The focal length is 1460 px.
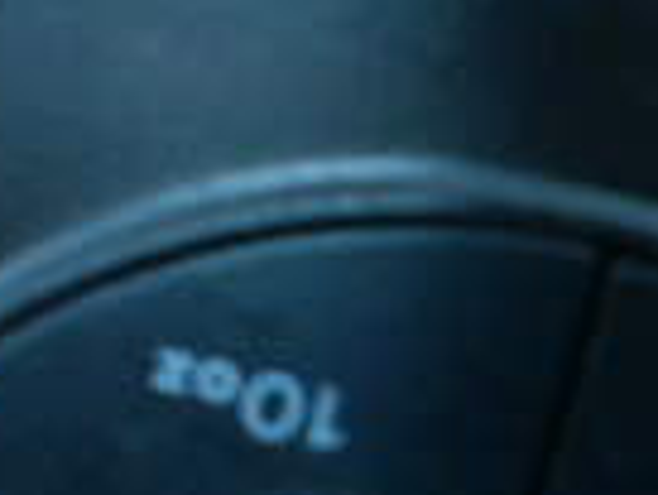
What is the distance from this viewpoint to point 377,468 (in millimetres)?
64

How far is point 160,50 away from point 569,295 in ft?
0.064

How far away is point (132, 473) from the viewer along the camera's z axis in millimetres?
65

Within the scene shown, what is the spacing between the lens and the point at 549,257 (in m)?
0.060

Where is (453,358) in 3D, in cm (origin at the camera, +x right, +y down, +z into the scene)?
(0.5, 0.5, 6.2)

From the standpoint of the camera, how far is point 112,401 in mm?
64

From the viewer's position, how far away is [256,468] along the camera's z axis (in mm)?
64

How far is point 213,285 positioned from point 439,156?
0.011m

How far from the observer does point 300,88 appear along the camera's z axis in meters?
0.060

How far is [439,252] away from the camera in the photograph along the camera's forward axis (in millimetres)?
61

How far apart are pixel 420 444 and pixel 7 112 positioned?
0.87 inches

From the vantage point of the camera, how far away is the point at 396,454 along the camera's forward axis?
63 mm

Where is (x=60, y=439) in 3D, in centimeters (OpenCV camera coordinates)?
(-1.1, 0.8, 6.5)

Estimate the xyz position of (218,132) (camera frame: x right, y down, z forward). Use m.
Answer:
(-0.005, -0.005, 0.061)

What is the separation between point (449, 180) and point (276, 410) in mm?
12

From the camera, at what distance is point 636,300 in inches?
2.38

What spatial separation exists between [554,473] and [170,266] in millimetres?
19
